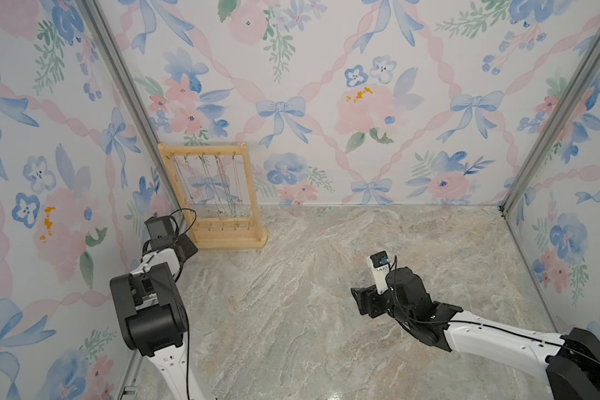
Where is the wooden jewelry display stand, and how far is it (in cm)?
(242, 233), 112.8 cm
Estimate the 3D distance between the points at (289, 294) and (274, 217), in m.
0.32
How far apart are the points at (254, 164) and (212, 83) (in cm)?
27.9
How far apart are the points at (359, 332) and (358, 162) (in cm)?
54.8
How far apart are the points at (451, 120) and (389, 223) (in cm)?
37.8
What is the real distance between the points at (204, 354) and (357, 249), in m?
0.55
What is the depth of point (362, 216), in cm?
121.5
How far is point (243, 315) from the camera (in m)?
0.97
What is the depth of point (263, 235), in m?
1.14
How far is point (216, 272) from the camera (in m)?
1.06
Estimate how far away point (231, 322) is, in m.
0.95
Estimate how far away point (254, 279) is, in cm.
104.0
